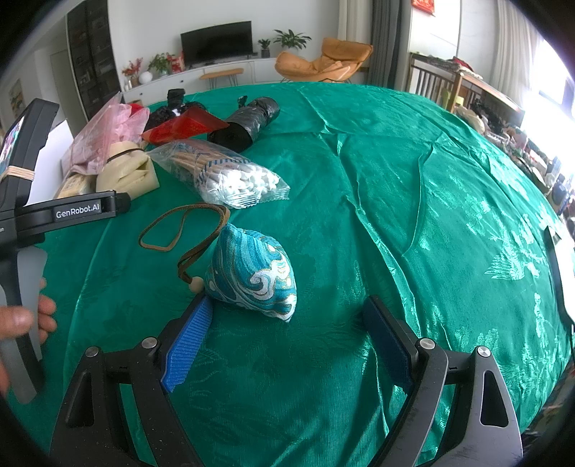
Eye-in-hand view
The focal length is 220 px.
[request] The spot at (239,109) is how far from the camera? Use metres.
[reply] roughly 0.214 metres
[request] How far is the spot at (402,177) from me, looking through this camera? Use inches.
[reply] roughly 7.2 inches
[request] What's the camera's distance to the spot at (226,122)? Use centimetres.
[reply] roughly 19.1 centimetres
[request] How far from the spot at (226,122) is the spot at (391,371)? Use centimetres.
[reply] roughly 22.8 centimetres
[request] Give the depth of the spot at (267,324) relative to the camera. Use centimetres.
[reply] roughly 10.5 centimetres
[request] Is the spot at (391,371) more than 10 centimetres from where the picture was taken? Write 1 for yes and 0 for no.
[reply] 0
